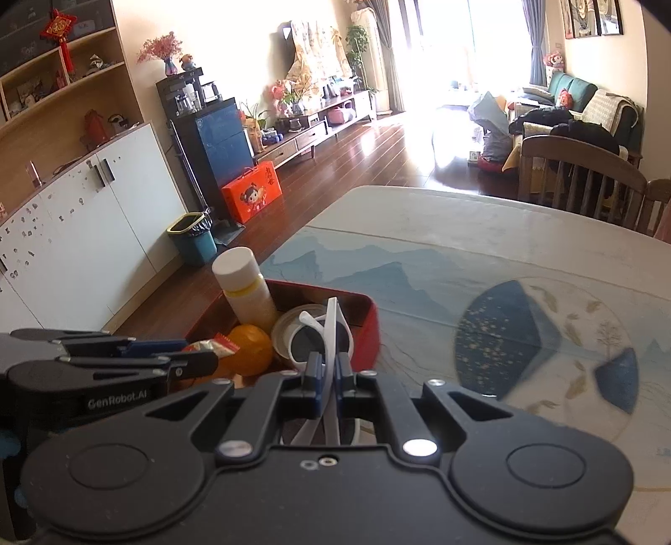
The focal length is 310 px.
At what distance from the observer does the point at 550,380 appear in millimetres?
247

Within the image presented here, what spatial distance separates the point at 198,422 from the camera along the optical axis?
0.211ft

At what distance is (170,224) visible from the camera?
1830 millimetres

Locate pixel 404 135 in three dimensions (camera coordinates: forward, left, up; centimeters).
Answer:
(338.2, -90.6, 183.1)

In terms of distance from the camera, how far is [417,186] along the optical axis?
2275mm

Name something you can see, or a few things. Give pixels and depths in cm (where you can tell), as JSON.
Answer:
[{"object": "table", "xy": [461, 235], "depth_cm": 44.6}, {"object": "sunglasses", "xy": [331, 323]}]

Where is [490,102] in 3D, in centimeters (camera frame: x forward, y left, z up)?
(182.5, -121.8, 139.2)

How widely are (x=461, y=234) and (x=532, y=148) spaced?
610 millimetres

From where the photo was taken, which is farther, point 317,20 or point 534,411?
point 317,20

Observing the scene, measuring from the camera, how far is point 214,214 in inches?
84.90

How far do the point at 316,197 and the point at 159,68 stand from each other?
64.43 inches

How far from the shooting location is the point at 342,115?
130.61 inches

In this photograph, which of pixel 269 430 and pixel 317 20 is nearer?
pixel 269 430

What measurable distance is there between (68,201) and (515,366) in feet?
6.242

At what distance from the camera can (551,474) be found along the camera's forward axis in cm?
4.1

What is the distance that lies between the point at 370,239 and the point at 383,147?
3030 millimetres

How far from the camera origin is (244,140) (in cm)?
217.8
